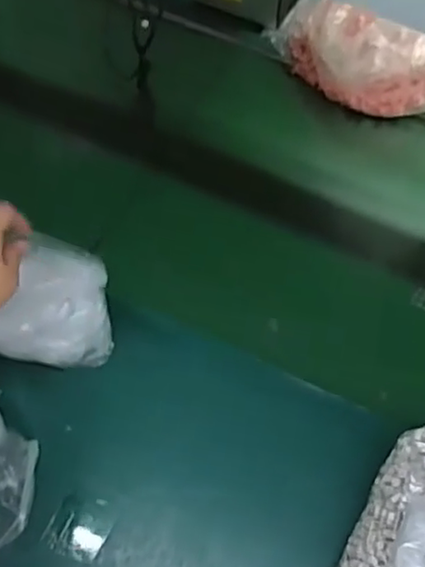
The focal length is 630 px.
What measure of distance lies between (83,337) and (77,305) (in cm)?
3.7

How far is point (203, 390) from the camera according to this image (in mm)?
636

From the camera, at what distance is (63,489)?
1.912 feet

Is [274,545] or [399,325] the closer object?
[274,545]

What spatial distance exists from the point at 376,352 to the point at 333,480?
13.9cm

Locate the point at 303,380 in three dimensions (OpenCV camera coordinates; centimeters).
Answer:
(9.4, 10.1, 64.1)

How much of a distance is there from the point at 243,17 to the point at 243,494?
61.8 centimetres

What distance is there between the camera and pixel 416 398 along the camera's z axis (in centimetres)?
62.9

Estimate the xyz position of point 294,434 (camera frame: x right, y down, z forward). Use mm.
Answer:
(82, 153, 618)

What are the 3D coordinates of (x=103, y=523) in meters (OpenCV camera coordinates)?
(-0.102, 0.224, 0.568)

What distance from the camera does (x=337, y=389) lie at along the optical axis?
63.5 centimetres

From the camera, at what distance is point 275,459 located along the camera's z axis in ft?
1.985

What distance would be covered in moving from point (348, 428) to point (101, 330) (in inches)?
10.32

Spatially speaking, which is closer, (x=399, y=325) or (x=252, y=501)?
(x=252, y=501)

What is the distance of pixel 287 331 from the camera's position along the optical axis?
2.149ft

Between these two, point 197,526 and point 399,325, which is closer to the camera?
point 197,526

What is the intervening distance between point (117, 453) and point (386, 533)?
26.7cm

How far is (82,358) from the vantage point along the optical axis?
0.623m

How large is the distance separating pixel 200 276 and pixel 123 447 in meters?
0.191

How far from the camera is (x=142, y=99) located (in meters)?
0.758

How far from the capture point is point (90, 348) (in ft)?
2.035
